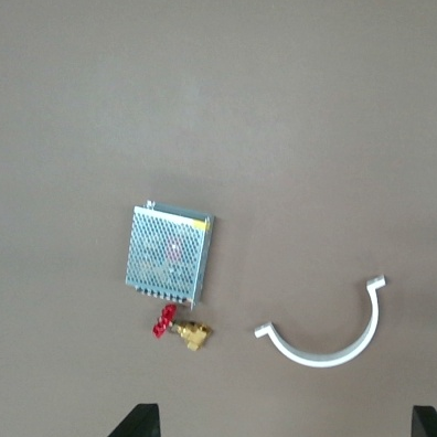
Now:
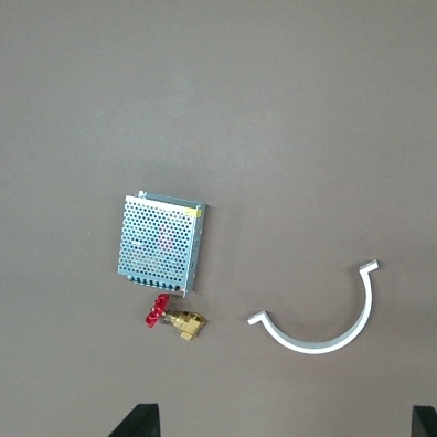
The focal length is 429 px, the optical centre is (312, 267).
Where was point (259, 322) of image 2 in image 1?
[266, 335]
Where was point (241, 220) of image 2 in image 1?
[249, 232]
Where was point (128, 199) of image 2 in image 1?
[137, 210]
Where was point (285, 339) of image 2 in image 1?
[291, 351]
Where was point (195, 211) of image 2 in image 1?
[204, 224]
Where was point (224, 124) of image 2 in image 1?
[234, 136]
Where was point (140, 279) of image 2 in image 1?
[148, 290]
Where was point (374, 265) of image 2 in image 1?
[381, 281]
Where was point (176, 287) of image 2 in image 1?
[183, 299]
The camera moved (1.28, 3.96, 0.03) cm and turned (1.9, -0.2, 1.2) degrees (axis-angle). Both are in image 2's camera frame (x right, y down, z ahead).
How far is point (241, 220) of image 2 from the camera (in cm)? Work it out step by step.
Same point in image 1: (249, 232)
Lens distortion: small
With the camera's turn undone = (249, 232) rotated by (-1.9, 0.2, -1.2) degrees = (250, 248)
Parallax in y = 248 - 220 = 28 px
Pixels from centre = 248 - 267 = -19 px
Depth = (focal length * move down - pixels from centre * move ahead) / parallax = (429 * 3.96 - (-19) * 0.03) / 28 = (1698.84 - (-0.57)) / 28 = 1699.41 / 28 = 60.7 cm
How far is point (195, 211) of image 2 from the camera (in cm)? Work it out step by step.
Same point in image 1: (204, 224)
Lens distortion: small
With the camera's turn undone = (204, 224) rotated by (-1.9, 0.2, -1.2) degrees = (205, 241)
Parallax in y = 241 - 211 = 30 px
Pixels from centre = 241 - 267 = -26 px
Depth = (focal length * move down - pixels from centre * move ahead) / parallax = (429 * 3.96 - (-26) * 0.03) / 30 = (1698.84 - (-0.78)) / 30 = 1699.62 / 30 = 56.7 cm
